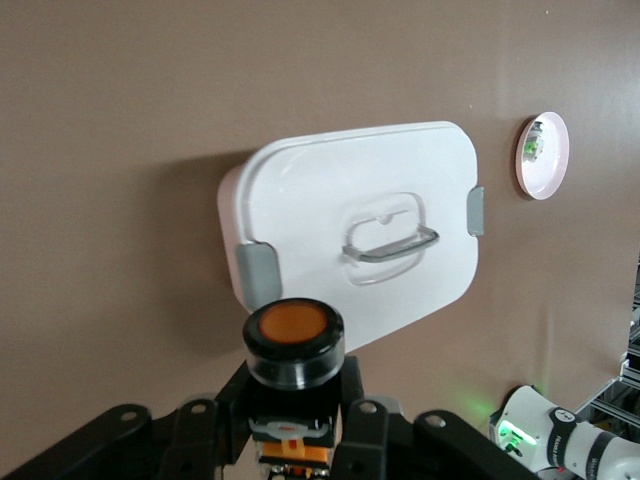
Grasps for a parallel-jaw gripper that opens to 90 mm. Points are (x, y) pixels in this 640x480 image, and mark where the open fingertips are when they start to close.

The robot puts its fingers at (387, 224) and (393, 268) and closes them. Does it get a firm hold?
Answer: Yes

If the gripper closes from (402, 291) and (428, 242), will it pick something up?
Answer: No

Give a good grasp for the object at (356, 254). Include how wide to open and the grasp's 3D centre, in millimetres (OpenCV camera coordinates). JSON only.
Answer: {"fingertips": [[376, 272], [404, 220]], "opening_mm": 66, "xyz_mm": [74, 2, 427]}

